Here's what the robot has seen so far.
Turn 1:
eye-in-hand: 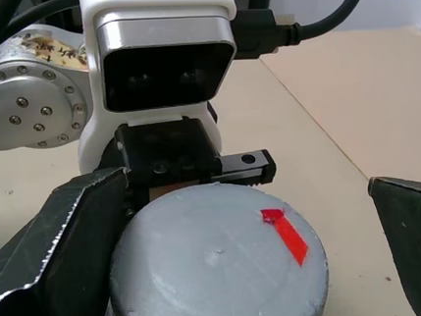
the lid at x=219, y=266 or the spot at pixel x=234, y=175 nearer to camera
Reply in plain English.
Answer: The lid at x=219, y=266 is nearer the lens.
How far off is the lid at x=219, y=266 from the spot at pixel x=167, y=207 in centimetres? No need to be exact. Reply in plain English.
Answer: They're about 2 cm apart.
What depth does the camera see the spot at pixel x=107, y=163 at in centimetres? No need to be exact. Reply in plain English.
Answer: The camera is 17 cm from the spot at pixel x=107, y=163.
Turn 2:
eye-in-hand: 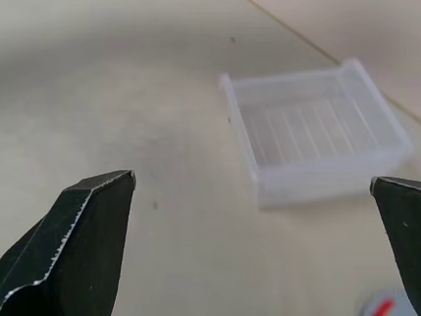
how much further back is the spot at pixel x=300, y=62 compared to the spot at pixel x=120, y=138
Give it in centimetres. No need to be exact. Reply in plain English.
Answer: About 6 cm further away.
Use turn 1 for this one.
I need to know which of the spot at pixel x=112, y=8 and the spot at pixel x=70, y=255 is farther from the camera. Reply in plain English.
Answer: The spot at pixel x=112, y=8 is the more distant one.
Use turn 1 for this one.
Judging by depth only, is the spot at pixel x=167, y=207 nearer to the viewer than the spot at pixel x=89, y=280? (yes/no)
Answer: No.
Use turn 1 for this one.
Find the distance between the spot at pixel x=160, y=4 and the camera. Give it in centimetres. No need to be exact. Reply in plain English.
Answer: Somewhere near 12 cm.
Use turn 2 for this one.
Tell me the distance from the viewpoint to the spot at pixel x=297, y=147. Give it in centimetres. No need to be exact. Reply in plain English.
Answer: Maybe 28 cm.
